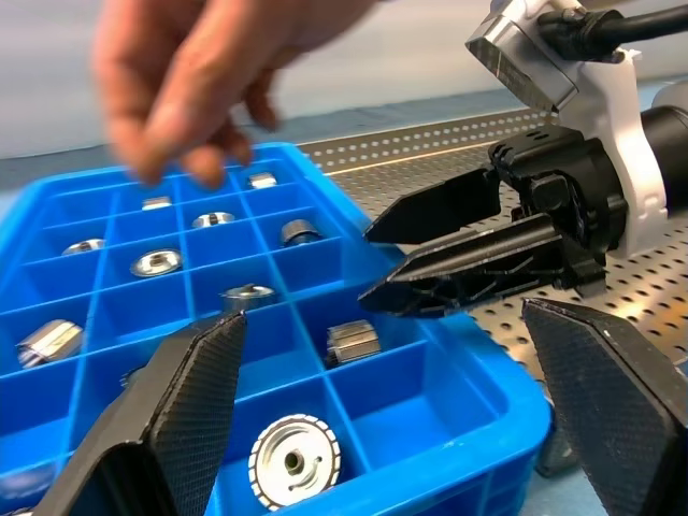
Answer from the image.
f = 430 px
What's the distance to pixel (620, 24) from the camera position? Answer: Its depth is about 126 mm.
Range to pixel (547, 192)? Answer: 163 mm.
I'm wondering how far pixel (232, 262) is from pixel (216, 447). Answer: Looks like 173 mm.
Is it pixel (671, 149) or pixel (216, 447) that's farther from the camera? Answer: Pixel (671, 149) is further away.
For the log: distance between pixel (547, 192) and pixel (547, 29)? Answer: My estimate is 58 mm.
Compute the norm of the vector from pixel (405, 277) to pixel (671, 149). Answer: Close to 109 mm.
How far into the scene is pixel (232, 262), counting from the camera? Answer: It's roughly 246 mm from the lens.
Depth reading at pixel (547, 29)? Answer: The depth is 144 mm.
